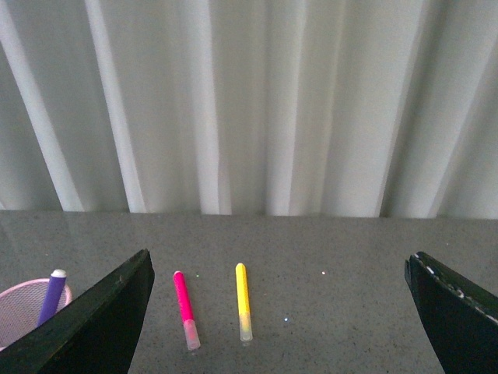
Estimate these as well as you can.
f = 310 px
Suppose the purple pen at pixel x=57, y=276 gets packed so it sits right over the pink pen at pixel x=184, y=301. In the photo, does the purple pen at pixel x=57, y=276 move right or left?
right
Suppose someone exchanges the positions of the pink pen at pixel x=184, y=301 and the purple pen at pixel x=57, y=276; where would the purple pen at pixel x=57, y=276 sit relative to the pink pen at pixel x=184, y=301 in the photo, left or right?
right
